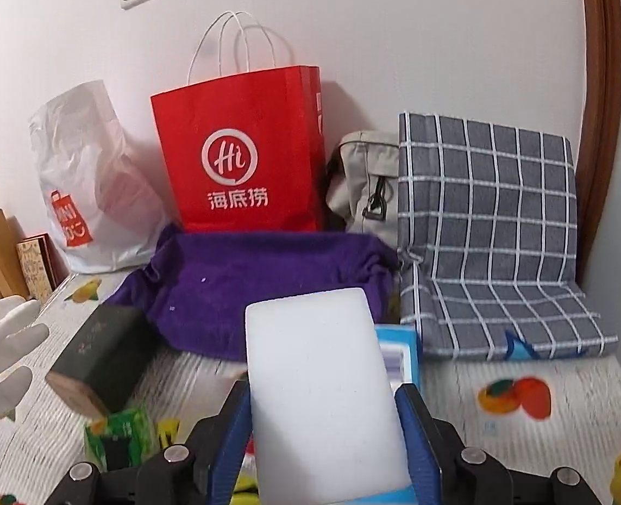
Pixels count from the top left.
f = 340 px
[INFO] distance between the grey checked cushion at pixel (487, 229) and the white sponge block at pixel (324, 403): 14.3 inches
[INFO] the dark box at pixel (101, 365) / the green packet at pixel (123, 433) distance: 2.8 inches
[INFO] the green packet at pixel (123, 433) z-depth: 9.1 inches
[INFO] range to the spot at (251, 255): 19.8 inches
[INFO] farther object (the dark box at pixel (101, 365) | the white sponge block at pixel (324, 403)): the dark box
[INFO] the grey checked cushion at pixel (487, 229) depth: 15.0 inches
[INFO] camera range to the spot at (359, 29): 17.4 inches
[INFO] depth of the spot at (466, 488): 2.2 inches
